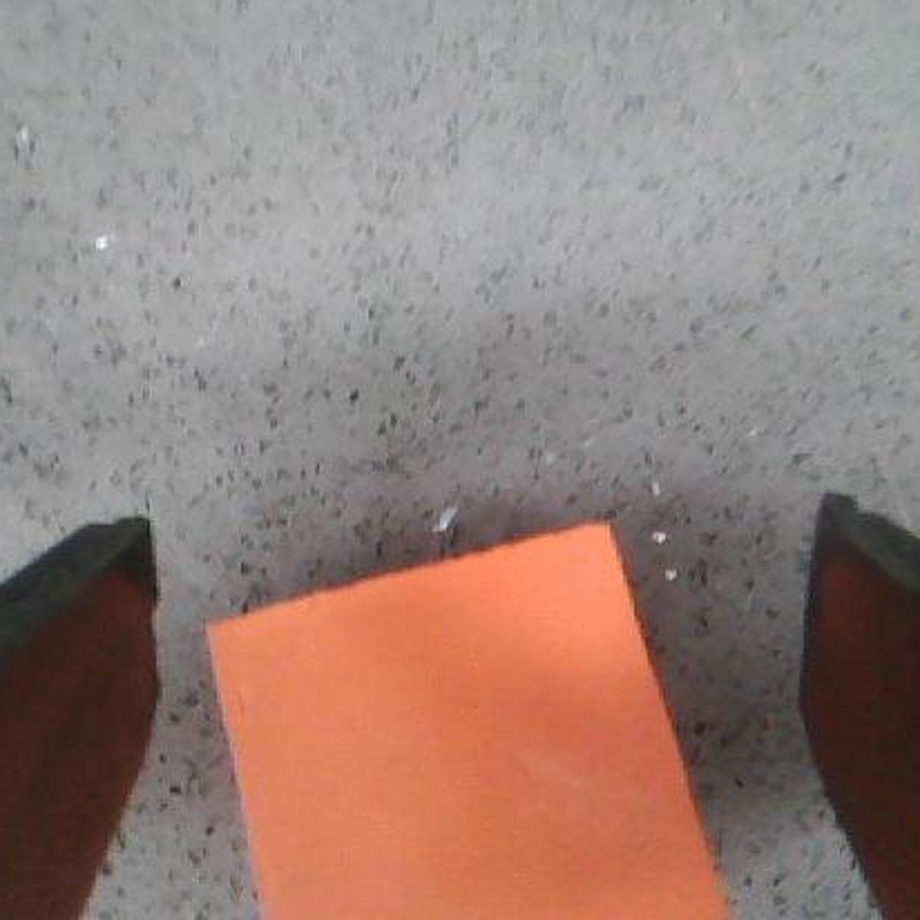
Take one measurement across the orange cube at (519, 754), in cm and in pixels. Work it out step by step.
Actual size ≈ 5.8 cm
Endpoints: (246, 824), (668, 717)
Apparent size = √((668 - 246)² + (824 - 717)²) = 435 px
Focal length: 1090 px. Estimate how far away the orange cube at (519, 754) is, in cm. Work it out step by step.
Depth = focal length · actual size / apparent size = 1090 · 5.8 / 435 = 14.5 cm
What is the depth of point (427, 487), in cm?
22.4
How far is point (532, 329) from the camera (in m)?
0.240
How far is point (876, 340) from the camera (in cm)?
24.7
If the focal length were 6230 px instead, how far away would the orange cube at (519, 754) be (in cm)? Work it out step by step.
Depth = focal length · actual size / apparent size = 6230 · 5.8 / 435 = 83.1 cm
